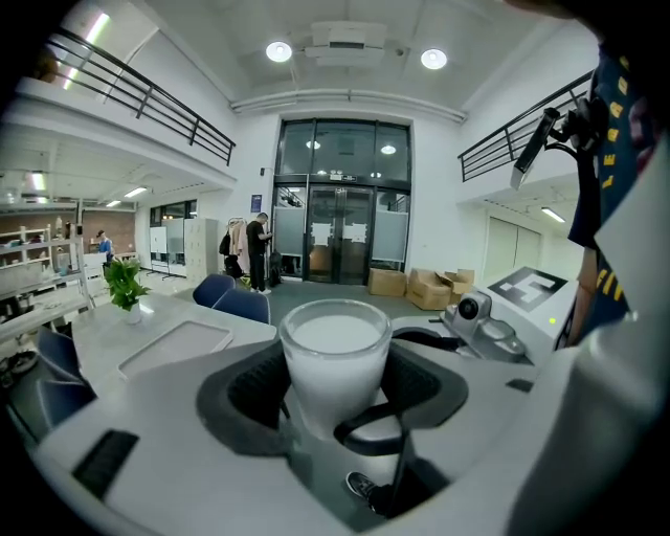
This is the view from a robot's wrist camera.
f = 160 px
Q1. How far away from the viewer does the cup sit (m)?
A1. About 0.067 metres

